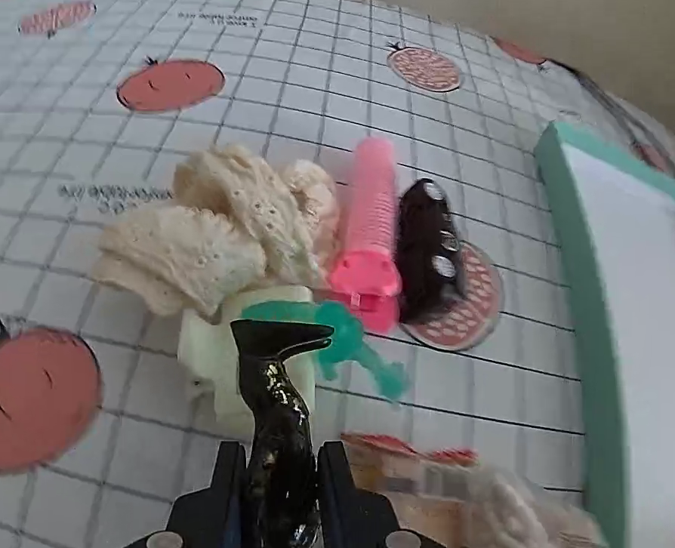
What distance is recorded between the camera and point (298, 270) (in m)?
0.200

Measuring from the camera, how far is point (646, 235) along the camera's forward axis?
324 mm

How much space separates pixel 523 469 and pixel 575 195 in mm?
180

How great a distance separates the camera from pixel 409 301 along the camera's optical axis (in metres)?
0.217

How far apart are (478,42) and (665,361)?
358mm

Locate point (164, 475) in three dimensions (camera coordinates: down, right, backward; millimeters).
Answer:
(75, -65, -156)

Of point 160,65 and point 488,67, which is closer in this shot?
point 160,65

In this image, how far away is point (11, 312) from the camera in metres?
0.173

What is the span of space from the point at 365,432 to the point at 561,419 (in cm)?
11.2

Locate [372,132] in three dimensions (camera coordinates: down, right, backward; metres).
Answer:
(-0.093, 0.024, -0.296)

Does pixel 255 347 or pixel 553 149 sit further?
pixel 553 149

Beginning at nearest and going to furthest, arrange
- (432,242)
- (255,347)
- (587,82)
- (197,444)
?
1. (255,347)
2. (197,444)
3. (432,242)
4. (587,82)

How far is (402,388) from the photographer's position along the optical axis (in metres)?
0.202

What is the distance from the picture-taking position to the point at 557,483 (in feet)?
0.642

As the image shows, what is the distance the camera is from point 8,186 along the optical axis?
208mm

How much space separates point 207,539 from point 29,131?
0.888 ft

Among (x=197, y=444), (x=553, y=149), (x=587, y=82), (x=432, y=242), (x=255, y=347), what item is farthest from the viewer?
(x=587, y=82)

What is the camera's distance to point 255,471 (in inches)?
3.79

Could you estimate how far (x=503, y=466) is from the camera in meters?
0.193

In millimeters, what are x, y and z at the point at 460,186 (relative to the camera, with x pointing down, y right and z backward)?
(-58, 80, -290)

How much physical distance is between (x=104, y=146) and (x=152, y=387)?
0.150 meters

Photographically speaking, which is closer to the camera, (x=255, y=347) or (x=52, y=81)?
(x=255, y=347)

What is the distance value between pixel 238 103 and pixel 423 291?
169 millimetres
